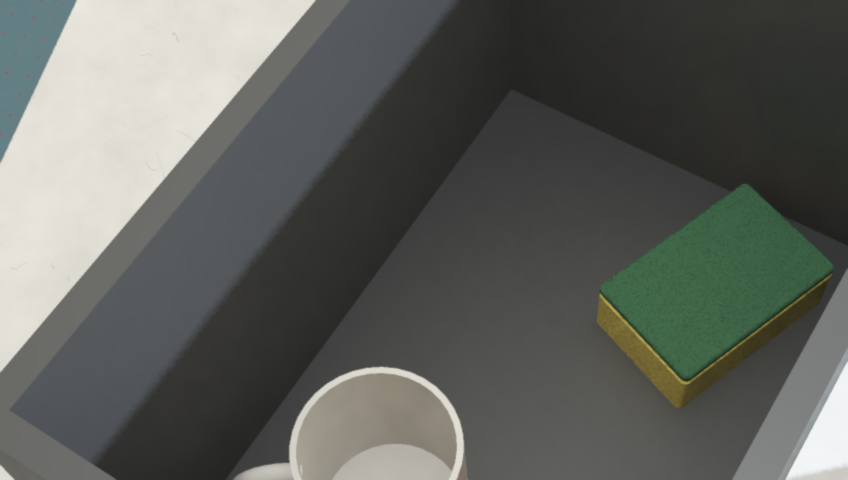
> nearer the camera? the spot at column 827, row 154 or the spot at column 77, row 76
spot at column 827, row 154
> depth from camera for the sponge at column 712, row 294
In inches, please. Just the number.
26.8
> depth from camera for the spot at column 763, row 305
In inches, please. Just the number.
26.6
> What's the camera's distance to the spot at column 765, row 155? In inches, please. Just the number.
28.1
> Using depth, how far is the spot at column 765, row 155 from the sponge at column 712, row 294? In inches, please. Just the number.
3.5
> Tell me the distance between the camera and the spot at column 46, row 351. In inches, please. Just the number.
19.3
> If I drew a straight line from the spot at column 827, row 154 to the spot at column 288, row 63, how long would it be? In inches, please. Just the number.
11.8
